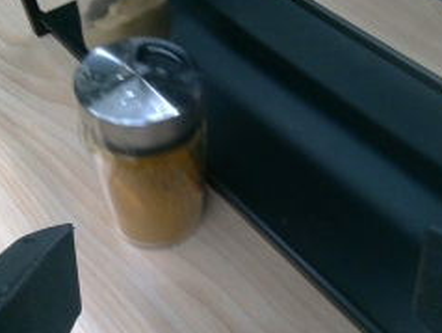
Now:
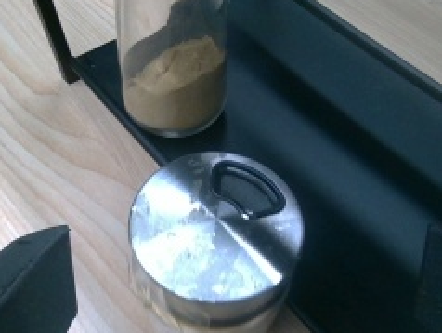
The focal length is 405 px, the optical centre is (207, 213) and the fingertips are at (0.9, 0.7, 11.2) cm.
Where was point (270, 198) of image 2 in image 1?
[178, 63]
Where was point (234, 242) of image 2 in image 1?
[150, 89]
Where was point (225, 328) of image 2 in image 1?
[150, 155]
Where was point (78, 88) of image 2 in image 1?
[47, 40]
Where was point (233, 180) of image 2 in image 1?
[154, 56]
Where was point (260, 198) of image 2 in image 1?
[171, 63]
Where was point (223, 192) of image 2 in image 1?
[145, 60]
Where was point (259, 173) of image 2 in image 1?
[173, 50]
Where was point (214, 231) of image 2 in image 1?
[137, 86]
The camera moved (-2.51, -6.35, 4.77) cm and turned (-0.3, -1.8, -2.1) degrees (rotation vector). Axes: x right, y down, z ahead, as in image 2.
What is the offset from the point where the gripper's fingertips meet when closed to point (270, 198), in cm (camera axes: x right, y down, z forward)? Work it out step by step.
Match in image 1: (178, 63)
Lens distortion: small
With the camera's turn undone = (178, 63) rotated by (0.3, 1.8, 2.1) degrees = (196, 60)
Parallax in y = 60 - 198 = -138 px
Pixels from centre = 60 - 213 = -153 px
Depth = (focal length · move down - pixels from centre · move ahead) / parallax = (405 · (-6.35) - (-153) · 4.77) / (-138) = (-2571.75 - (-729.81)) / (-138) = -1841.94 / (-138) = 13.3 cm
Right of the camera = (x - centre x) · depth / focal length = (270 - 207) · 13.3 / 405 = 2.1 cm
Down from the camera = (y - centre y) · depth / focal length = (198 - 213) · 13.3 / 405 = -0.5 cm
Offset = (right, down, depth) - fingertips = (2.1, -0.5, 13.3) - (0.9, 0.7, 11.2) = (1.2, -1.2, 2.1) cm
Between the fingers? no
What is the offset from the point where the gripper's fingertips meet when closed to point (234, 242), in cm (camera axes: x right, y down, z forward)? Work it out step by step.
Match in image 1: (150, 89)
Lens distortion: small
With the camera's turn undone = (150, 89) rotated by (0.3, 1.8, 2.1) degrees = (167, 85)
Parallax in y = 85 - 242 = -157 px
Pixels from centre = 85 - 213 = -128 px
Depth = (focal length · move down - pixels from centre · move ahead) / parallax = (405 · (-6.35) - (-128) · 4.77) / (-157) = (-2571.75 - (-610.56)) / (-157) = -1961.19 / (-157) = 12.5 cm
Right of the camera = (x - centre x) · depth / focal length = (234 - 207) · 12.5 / 405 = 0.8 cm
Down from the camera = (y - centre y) · depth / focal length = (242 - 213) · 12.5 / 405 = 0.9 cm
Offset = (right, down, depth) - fingertips = (0.8, 0.9, 12.5) - (0.9, 0.7, 11.2) = (-0.1, 0.2, 1.3) cm
Between the fingers? maybe
